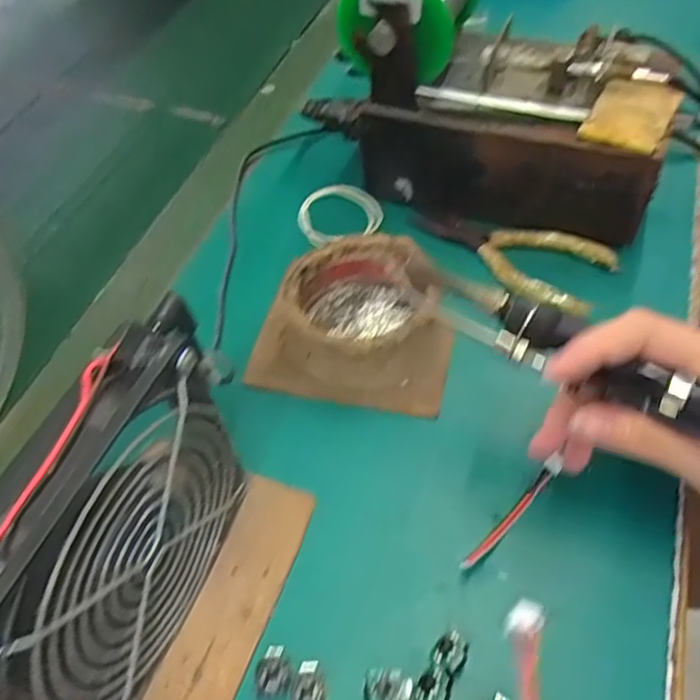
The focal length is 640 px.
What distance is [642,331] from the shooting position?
0.821ft

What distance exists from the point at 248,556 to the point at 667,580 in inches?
7.23

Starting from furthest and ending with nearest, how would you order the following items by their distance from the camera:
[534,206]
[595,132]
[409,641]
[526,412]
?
1. [534,206]
2. [595,132]
3. [526,412]
4. [409,641]

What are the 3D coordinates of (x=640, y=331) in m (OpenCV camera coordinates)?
(0.114, -0.007, 0.250)

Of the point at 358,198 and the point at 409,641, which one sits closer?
the point at 409,641

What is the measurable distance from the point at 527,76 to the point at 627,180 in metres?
0.09

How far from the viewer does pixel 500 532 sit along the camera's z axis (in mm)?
288

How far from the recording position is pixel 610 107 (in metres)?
0.37

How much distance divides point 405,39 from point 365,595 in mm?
295

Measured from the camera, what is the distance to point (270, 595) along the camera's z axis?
0.28 m

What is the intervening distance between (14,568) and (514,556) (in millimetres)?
203

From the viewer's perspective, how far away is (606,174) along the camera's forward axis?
14.34 inches

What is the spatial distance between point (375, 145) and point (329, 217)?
0.06 m

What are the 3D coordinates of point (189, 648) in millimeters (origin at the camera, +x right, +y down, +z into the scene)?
(-68, 127, 271)

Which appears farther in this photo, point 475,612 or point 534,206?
point 534,206

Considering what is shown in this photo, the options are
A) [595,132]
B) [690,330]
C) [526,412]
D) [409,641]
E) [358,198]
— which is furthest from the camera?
[358,198]

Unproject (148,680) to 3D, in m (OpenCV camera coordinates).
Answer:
(-0.084, 0.138, 0.266)

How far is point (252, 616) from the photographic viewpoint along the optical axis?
11.00 inches

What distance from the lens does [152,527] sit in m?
0.23

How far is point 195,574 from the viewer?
0.903ft

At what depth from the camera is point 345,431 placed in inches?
13.18

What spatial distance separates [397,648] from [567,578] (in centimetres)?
8.1

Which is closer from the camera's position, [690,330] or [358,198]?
[690,330]
